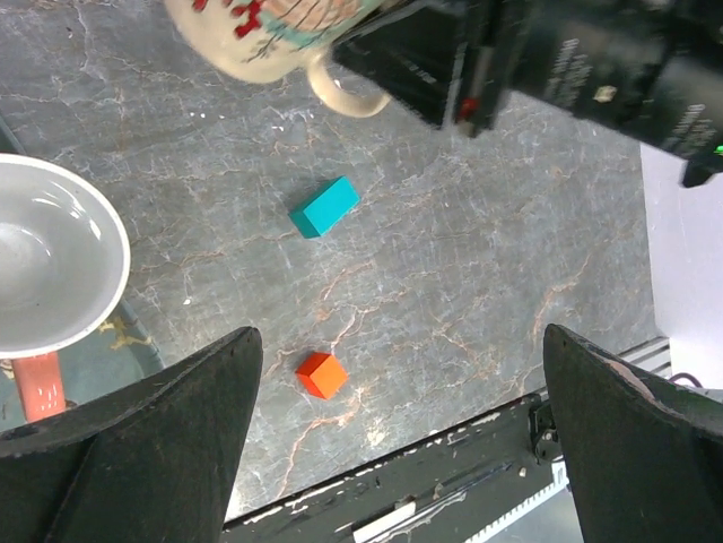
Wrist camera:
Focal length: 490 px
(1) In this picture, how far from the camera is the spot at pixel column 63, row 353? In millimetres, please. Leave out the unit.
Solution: 302
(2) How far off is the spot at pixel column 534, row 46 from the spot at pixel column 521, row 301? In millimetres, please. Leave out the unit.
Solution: 400
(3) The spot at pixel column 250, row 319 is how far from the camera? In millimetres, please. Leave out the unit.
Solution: 372
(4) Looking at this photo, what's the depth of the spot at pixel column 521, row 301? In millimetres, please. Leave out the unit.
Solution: 559
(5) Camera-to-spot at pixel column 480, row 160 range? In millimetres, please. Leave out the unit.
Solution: 528
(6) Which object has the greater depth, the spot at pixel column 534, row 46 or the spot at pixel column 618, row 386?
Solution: spot at pixel column 534, row 46
